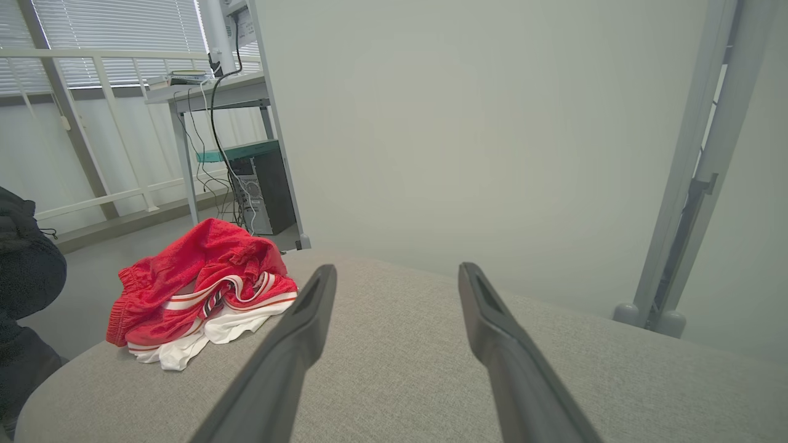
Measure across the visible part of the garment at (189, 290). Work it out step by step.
True span ~ 13.8 cm
Edge pixels: (164, 249), (220, 342)
Apparent span = sqrt((220 - 164)**2 + (342 - 249)**2) = 109 px
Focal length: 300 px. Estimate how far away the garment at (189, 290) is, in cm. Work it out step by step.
Depth = focal length * true span / apparent span = 300 * 13.8 / 109 = 38.0 cm
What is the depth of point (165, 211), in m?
2.329
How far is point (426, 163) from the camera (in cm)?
71.4
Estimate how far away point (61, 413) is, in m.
0.312
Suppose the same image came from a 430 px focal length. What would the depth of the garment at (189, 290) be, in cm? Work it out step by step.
Depth = focal length * true span / apparent span = 430 * 13.8 / 109 = 54.4 cm
